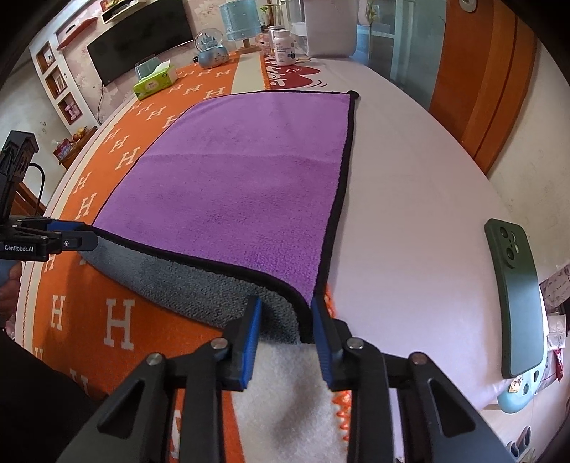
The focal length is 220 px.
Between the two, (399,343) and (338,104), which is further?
(338,104)

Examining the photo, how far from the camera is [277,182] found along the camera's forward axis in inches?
7.52

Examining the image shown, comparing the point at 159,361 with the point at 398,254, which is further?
the point at 398,254

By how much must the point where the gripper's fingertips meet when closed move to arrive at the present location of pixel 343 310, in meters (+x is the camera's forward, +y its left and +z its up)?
(0.007, -0.037, -0.007)

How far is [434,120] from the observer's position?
0.248 metres

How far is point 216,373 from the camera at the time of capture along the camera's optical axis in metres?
0.062

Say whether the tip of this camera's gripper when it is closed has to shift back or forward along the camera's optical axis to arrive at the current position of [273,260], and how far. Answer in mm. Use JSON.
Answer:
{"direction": "forward", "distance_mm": 22}

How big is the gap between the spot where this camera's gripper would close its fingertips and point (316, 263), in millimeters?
36

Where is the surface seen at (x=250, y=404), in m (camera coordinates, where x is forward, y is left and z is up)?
(0.110, 0.022, -0.101)

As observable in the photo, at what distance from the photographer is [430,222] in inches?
6.34

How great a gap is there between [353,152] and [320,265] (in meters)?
0.139

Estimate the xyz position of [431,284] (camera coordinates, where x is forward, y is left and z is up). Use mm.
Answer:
(136, -109, -29)

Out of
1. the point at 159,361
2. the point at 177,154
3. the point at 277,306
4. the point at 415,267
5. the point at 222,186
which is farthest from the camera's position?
the point at 177,154

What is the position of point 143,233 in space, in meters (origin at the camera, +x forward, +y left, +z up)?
(0.181, 0.140, 0.012)

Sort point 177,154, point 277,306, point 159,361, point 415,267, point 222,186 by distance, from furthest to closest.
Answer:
1. point 177,154
2. point 222,186
3. point 415,267
4. point 277,306
5. point 159,361

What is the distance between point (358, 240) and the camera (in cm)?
16.0

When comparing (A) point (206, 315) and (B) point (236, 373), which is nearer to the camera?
(B) point (236, 373)

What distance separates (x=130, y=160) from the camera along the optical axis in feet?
0.889

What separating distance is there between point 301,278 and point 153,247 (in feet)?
0.406

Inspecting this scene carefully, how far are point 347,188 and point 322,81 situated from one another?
0.987ft

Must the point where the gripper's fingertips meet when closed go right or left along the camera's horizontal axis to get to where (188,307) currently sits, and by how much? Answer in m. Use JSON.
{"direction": "left", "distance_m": 0.067}

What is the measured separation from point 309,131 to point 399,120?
0.144m

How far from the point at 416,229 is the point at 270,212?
0.405ft

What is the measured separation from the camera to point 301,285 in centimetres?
14.0

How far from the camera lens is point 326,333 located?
8.4 cm

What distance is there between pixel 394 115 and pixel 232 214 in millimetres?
272

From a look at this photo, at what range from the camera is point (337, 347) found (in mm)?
75
